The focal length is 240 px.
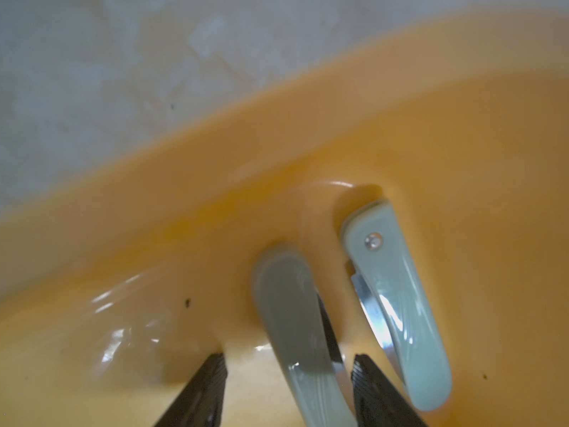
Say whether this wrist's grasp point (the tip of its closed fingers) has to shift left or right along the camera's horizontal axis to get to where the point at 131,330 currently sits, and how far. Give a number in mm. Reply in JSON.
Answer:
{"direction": "left", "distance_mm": 51}

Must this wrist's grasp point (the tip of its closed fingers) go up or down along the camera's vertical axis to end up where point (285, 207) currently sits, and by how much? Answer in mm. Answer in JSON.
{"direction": "up", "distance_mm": 56}

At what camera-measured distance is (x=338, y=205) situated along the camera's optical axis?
88 mm

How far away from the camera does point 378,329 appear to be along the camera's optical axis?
96 mm

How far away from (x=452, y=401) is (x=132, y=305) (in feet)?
0.46

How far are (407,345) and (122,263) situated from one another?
0.364 feet

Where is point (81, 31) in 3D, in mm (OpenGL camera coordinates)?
(-56, 47, -66)

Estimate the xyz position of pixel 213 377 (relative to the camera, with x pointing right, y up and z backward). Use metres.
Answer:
(-0.023, -0.050, -0.076)

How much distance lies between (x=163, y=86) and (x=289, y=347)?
0.09 meters

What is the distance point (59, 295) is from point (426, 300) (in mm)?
130

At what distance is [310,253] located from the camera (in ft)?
0.29

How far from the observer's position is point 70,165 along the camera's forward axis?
0.07 m

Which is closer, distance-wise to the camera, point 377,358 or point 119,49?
point 119,49

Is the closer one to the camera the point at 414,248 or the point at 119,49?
the point at 119,49

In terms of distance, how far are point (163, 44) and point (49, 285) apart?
0.254 feet

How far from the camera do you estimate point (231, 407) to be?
9.4cm

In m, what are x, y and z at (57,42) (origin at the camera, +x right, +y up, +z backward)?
(-0.062, 0.044, -0.066)

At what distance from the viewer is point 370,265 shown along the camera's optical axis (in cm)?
8.8

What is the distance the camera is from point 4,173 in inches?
2.65

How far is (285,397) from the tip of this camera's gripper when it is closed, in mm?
21

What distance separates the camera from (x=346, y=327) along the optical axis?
0.10 m

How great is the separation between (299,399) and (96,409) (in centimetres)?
7.3

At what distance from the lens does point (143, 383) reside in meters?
0.08

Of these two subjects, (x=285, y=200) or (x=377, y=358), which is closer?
(x=285, y=200)

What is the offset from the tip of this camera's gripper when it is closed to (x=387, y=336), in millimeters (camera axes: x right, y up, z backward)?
(44, 7, -3)
